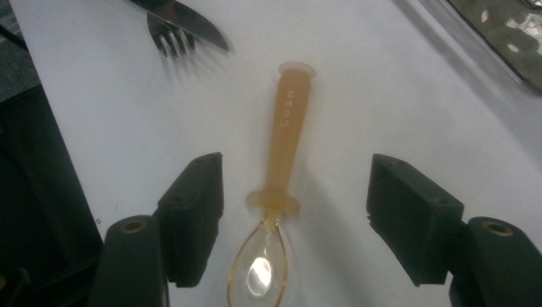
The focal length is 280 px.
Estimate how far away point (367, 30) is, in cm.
17.1
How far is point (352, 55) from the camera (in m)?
0.168
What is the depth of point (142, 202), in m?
0.155
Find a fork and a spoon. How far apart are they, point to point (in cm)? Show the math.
Fork: at (171, 39), depth ~ 18.0 cm
Spoon: at (258, 273), depth ~ 14.1 cm
Offset across the image ~ 14.8 cm
Depth offset = 18.0 - 14.1 = 3.9 cm
Total distance = sqrt(offset across the image**2 + depth offset**2) = sqrt(14.8**2 + 3.9**2) = 15.3 cm
